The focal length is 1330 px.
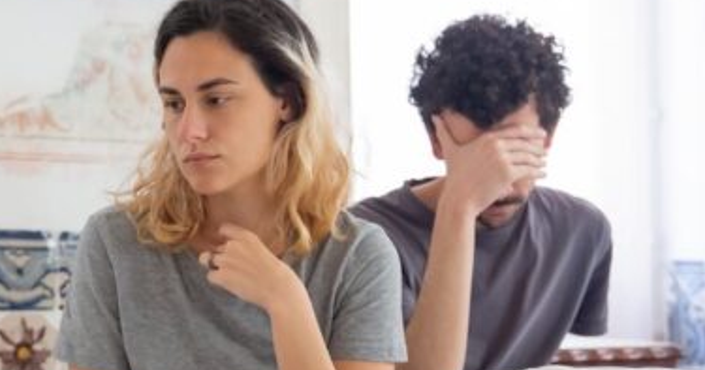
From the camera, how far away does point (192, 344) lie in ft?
5.20

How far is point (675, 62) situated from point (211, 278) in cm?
177

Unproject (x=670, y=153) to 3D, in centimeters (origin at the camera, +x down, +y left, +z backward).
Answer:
(-7, -71, -303)

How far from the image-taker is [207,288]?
63.9 inches

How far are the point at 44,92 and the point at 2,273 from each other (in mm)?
322

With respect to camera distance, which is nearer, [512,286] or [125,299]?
[125,299]

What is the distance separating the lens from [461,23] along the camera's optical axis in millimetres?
2093

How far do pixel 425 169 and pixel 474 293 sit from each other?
912mm

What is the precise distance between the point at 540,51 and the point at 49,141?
86 centimetres

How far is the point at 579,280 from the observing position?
2074mm

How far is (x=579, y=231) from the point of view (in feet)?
6.85

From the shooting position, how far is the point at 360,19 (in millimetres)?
2834

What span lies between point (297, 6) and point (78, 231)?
0.63 m

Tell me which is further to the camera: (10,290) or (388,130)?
(388,130)

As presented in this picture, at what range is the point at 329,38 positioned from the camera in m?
2.61

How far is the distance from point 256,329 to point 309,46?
1.22ft

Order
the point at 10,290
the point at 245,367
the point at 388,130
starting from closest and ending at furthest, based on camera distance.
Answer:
the point at 245,367 < the point at 10,290 < the point at 388,130

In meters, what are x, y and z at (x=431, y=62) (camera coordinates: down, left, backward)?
(-0.19, -0.12, -2.06)

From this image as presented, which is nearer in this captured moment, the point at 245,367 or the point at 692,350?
the point at 245,367

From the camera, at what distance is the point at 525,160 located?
192 cm

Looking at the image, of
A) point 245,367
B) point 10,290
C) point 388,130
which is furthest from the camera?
point 388,130

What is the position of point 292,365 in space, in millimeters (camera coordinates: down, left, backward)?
(203, 68, -1496)

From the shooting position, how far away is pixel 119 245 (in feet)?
5.38
